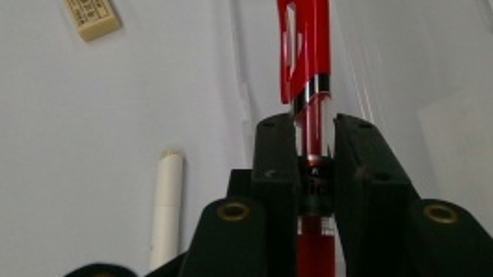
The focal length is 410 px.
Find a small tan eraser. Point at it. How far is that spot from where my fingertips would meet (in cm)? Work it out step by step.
Where the fingertips would meet: at (304, 140), depth ≈ 11.2 cm
Small tan eraser: at (88, 6), depth ≈ 23.6 cm
Ahead = object depth − fingertip depth = 23.6 − 11.2 = 12.4 cm
Right of the fingertips ≈ -11.7 cm
Down from the fingertips ≈ -7.1 cm
Distance = √(ahead² + right² + down²) = √(12.4² + (-11.7)² + (-7.1)²) = 18.5 cm
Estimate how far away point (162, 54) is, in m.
0.241
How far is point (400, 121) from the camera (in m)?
0.215
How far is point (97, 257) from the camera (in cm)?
19.9
